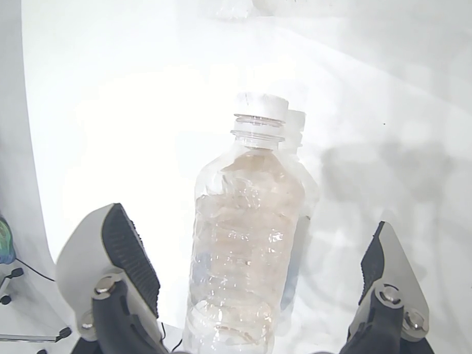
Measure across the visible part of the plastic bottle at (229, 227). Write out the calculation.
True size ≈ 6.0 cm
Endpoints: (195, 220), (292, 241)
Apparent size = sqrt((292 - 195)^2 + (241 - 220)^2) = 99 px
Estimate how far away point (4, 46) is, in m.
1.021
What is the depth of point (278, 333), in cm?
21.2
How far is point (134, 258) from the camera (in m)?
0.110
